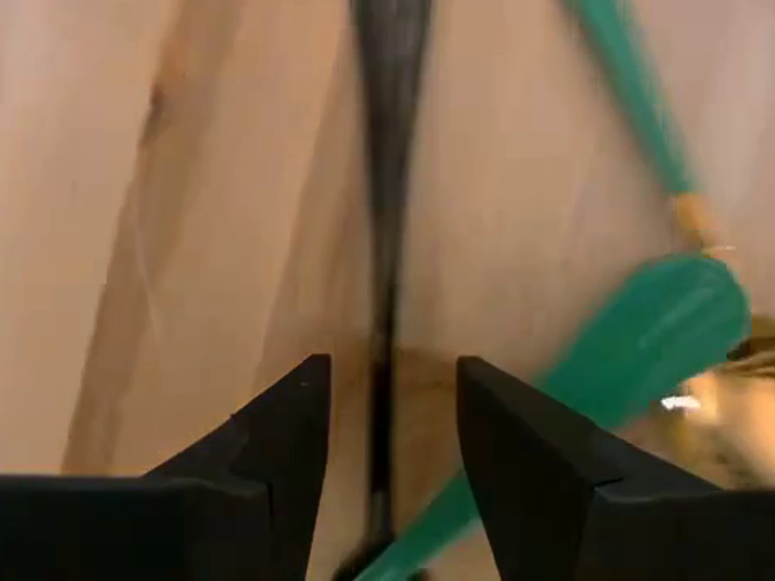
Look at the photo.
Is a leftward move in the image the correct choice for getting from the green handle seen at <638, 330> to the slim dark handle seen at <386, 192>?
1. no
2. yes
2

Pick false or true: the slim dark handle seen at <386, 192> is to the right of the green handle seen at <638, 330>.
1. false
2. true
1

